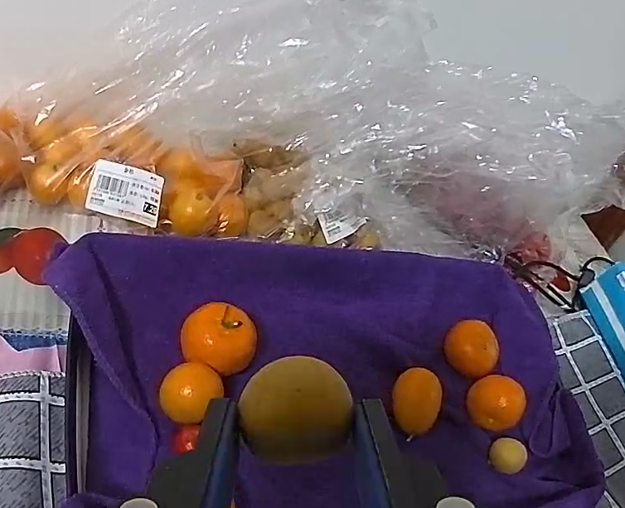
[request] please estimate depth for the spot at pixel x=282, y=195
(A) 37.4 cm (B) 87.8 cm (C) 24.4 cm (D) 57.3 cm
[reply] A
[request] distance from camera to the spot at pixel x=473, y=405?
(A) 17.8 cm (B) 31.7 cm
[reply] B
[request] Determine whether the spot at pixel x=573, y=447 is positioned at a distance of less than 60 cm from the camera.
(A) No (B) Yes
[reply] B
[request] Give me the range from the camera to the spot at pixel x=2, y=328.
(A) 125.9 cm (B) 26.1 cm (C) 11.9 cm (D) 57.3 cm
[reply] B
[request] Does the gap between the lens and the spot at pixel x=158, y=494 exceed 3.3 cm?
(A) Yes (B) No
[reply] A
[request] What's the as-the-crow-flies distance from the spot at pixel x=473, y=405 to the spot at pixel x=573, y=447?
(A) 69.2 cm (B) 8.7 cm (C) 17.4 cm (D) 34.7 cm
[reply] B
